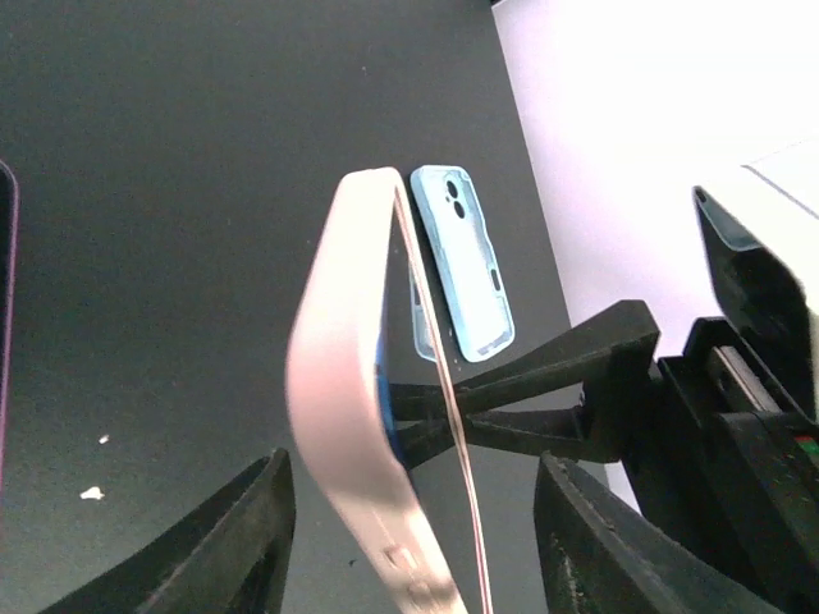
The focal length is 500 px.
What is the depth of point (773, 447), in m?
0.121
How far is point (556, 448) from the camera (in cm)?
18.6
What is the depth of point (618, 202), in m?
0.570
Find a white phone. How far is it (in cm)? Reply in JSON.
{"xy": [337, 395], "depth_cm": 7.9}
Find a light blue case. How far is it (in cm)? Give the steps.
Location: (444, 195)
Edge pixels: (436, 166), (493, 355)
Size in the image = sqrt((493 - 436)**2 + (355 - 166)**2) = 197 px
True size ~ 15.5 cm
Depth = focal length * true size / size in the image = 500 * 15.5 / 197 = 39.3 cm
